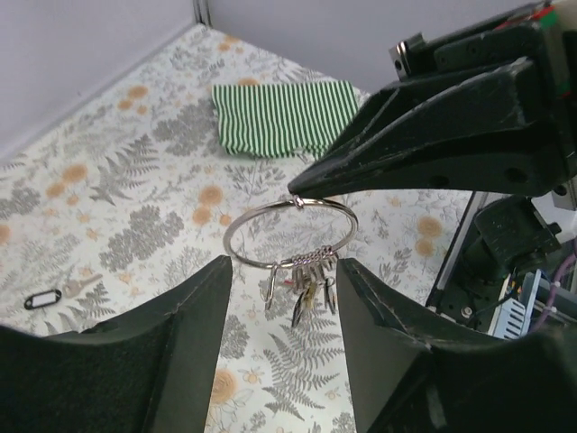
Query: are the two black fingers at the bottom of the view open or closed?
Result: open
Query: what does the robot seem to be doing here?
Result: handling a metal ring with two arms
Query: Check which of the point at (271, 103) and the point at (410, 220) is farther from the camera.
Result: point at (271, 103)
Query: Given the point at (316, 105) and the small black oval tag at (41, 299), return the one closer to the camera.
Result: small black oval tag at (41, 299)
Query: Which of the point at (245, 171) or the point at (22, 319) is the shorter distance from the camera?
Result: point at (22, 319)
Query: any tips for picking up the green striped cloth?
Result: pinch it by an edge or corner
